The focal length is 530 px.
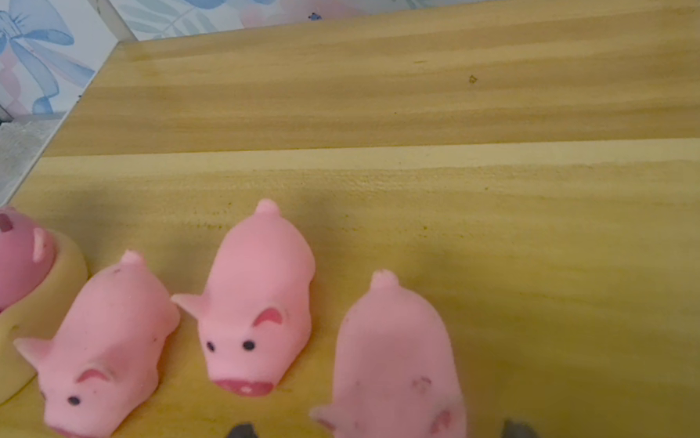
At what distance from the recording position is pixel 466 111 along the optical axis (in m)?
0.191

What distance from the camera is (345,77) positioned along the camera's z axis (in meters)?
0.223

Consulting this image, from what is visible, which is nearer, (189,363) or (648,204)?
(648,204)

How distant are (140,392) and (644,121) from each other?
0.175m

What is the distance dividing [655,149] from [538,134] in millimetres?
37

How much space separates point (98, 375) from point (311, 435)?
6.0 cm

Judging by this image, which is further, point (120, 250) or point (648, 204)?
point (120, 250)

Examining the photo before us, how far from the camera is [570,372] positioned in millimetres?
135

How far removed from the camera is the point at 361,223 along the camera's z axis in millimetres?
180

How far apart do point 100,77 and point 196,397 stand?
0.191m

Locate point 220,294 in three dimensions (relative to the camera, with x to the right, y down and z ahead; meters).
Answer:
(-0.035, 0.018, 0.152)

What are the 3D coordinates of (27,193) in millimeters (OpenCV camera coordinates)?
(-144, -12, 249)

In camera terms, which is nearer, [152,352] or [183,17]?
[152,352]

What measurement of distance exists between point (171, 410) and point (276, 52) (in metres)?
0.152

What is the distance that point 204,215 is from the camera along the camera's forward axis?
8.14 inches

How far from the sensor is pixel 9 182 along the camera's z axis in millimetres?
554

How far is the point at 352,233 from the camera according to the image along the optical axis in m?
0.180

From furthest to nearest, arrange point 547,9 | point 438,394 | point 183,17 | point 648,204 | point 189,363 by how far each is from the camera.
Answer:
point 183,17 → point 547,9 → point 189,363 → point 648,204 → point 438,394

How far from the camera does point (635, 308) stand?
0.137 m

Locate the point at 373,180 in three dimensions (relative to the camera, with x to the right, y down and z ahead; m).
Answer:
(0.009, -0.014, 0.188)

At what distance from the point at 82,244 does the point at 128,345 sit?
0.076 m

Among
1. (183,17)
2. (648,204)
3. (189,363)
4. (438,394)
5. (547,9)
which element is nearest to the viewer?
(438,394)

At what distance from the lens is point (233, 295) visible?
15.1 cm
